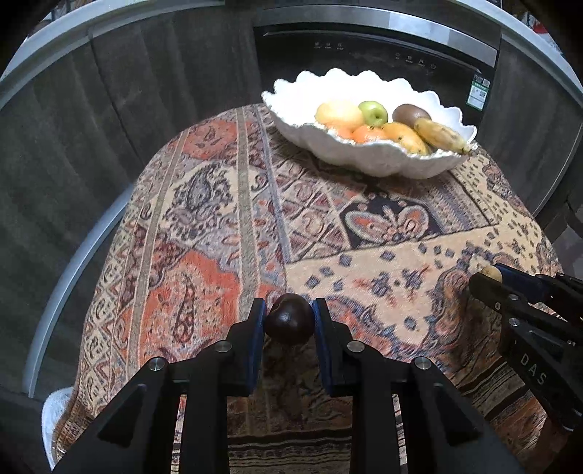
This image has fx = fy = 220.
(1) Estimate the distance between the camera and pixel (269, 382).
Solution: 12.6 cm.
(2) Which of pixel (266, 110) or pixel (243, 91) is the shorter distance from the camera?
Solution: Pixel (266, 110).
(3) How much distance separates the camera from pixel (304, 402)?
Solution: 11.7 cm.
(4) Pixel (388, 258) or pixel (176, 327): which one is nearer the camera?
Solution: Pixel (176, 327).
(5) what depth is pixel (450, 293) at
Solution: 14.8 cm.
(6) How far are pixel (266, 110) and pixel (243, 91) from each other?
Solution: 28.5 cm.
(7) How far does pixel (304, 402) sit from pixel (269, 382)?
Solution: 2.6 cm.
